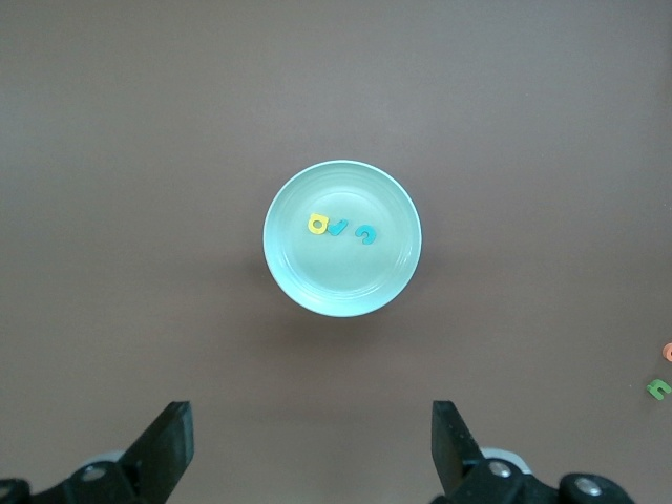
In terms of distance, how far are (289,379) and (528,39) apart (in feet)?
1.749

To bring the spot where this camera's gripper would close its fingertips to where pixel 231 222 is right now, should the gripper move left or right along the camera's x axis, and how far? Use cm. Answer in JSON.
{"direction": "left", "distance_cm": 13.0}

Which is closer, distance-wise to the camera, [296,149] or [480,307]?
[296,149]

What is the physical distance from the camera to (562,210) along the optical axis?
521mm

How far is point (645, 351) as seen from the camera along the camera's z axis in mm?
555

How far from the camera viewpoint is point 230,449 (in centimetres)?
59.1

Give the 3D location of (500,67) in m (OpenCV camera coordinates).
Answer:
(0.196, -0.230, 0.492)

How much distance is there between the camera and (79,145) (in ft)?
1.692

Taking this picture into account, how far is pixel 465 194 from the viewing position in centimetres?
52.0

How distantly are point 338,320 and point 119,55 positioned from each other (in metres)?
0.434

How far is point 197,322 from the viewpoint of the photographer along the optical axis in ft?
1.826

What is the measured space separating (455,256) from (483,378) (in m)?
0.179

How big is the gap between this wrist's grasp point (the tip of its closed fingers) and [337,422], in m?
0.452

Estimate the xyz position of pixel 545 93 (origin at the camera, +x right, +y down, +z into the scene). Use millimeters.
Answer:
(254, -200, 496)

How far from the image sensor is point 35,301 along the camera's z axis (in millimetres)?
555

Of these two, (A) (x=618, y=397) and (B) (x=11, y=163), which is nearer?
(B) (x=11, y=163)

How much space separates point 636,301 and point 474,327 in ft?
0.723

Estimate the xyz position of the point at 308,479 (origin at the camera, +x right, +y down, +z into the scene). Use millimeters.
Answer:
(-46, 329, 598)

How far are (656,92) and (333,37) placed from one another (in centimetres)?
40.1

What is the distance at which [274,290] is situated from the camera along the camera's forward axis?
547 millimetres

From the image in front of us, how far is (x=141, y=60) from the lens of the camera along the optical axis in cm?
49.6

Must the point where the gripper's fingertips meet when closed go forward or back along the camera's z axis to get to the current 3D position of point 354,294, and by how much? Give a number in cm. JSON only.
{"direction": "forward", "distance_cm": 36.9}

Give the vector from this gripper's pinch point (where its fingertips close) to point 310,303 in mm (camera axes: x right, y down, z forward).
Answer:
(-27, -1, 360)

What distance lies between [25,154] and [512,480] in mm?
640
